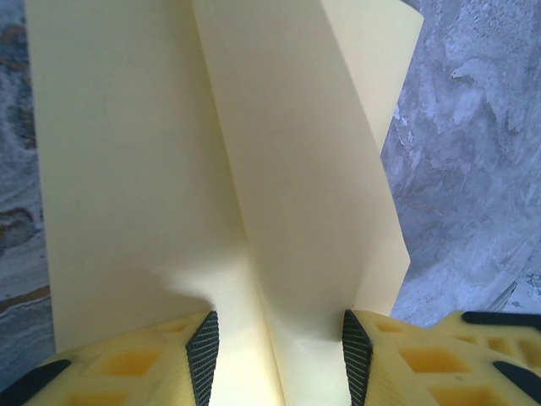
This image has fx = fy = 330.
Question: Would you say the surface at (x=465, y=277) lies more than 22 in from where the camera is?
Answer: nope

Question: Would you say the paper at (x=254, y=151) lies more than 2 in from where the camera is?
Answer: yep

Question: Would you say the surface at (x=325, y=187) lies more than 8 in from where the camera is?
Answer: nope

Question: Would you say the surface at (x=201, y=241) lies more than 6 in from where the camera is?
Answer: nope

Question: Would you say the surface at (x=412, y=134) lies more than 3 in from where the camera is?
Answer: yep

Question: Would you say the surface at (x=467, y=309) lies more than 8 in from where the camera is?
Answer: yep

